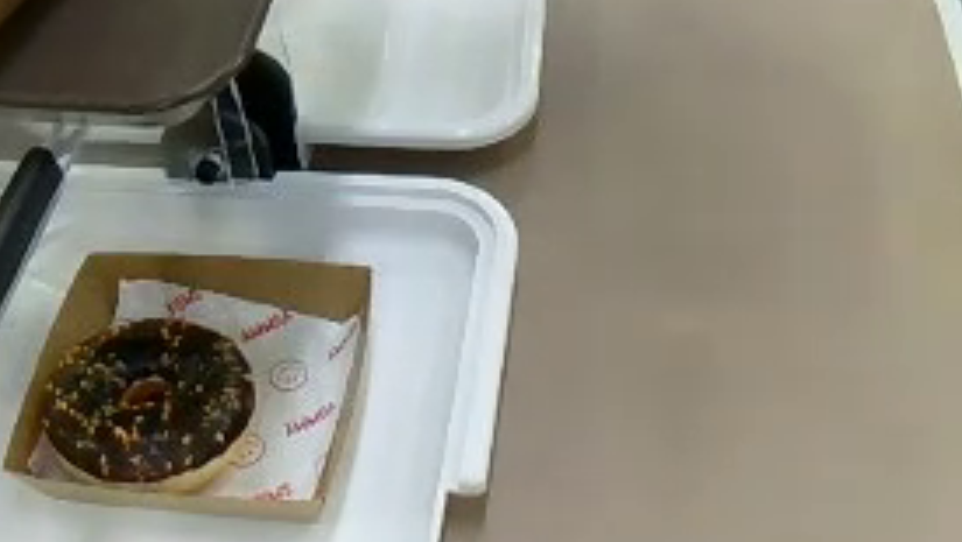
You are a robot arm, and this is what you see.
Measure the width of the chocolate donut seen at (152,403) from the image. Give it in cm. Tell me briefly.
It measures about 9.0 cm.
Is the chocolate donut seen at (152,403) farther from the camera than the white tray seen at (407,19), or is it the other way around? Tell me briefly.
The white tray lies farther out.
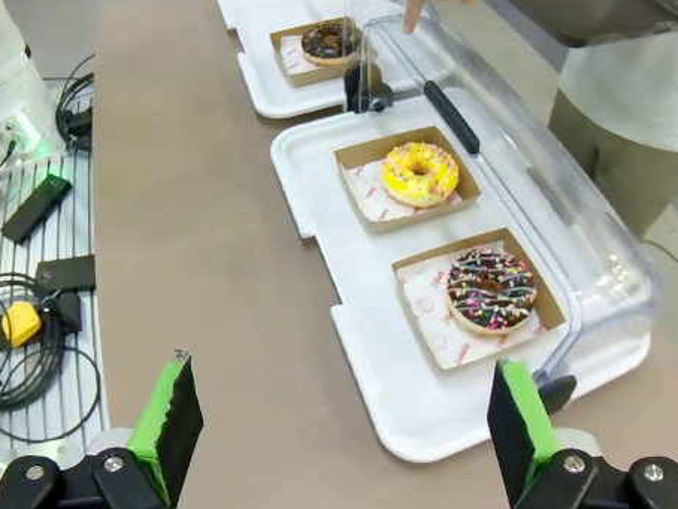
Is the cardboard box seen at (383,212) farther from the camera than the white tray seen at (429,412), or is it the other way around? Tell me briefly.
The cardboard box lies farther out.
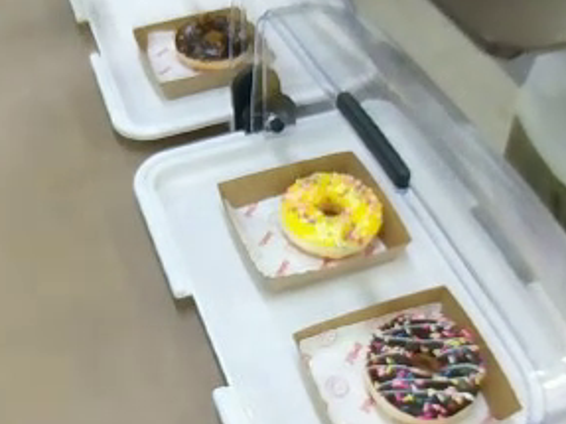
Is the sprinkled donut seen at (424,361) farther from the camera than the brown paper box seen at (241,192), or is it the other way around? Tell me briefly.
The brown paper box lies farther out.
